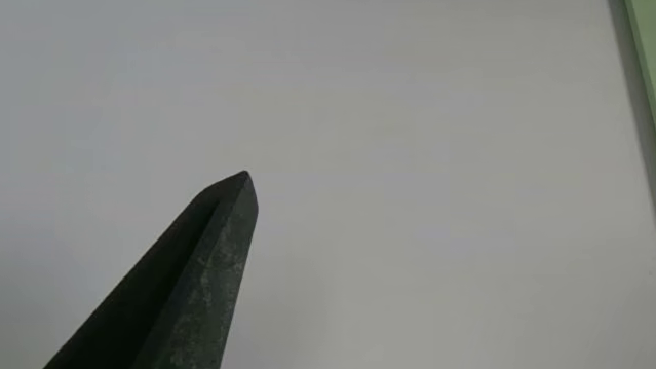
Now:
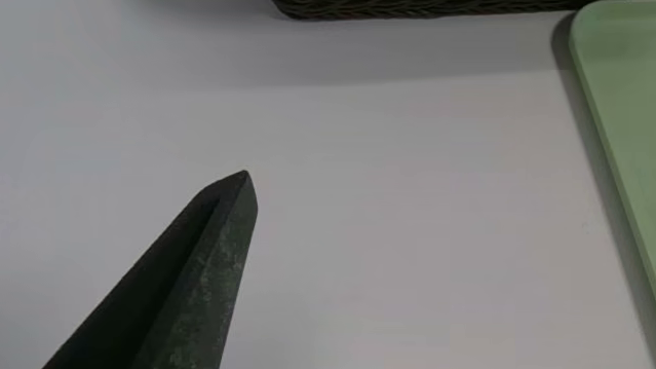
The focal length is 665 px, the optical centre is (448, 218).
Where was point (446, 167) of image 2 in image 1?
[490, 39]
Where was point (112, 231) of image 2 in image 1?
[196, 60]
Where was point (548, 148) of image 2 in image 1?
[584, 34]
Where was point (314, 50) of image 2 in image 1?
out of view
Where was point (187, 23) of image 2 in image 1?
out of view
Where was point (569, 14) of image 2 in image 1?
out of view
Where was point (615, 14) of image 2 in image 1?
out of view
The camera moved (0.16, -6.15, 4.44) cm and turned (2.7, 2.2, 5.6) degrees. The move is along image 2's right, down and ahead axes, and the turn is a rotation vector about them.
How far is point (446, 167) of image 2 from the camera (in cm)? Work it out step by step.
Same point in image 1: (490, 39)
Lens distortion: small
Corrected for the turn = (490, 39) rotated by (-2.7, -2.2, -5.6) degrees = (448, 70)
Parallax in y = 70 − 167 = -97 px
Pixels from centre = 70 − 218 = -148 px
Depth = (focal length × move down − pixels from centre × move ahead) ÷ parallax = (665 × (-6.15) − (-148) × 4.44) ÷ (-97) = (-4089.75 − (-657.12)) ÷ (-97) = -3432.63 ÷ (-97) = 35.4 cm
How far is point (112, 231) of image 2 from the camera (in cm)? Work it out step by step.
Same point in image 1: (196, 60)
Lens distortion: small
Corrected for the turn = (196, 60) rotated by (-2.7, -2.2, -5.6) degrees = (156, 117)
Parallax in y = 117 − 231 = -114 px
Pixels from centre = 117 − 218 = -101 px
Depth = (focal length × move down − pixels from centre × move ahead) ÷ parallax = (665 × (-6.15) − (-101) × 4.44) ÷ (-114) = (-4089.75 − (-448.44)) ÷ (-114) = -3641.31 ÷ (-114) = 31.9 cm
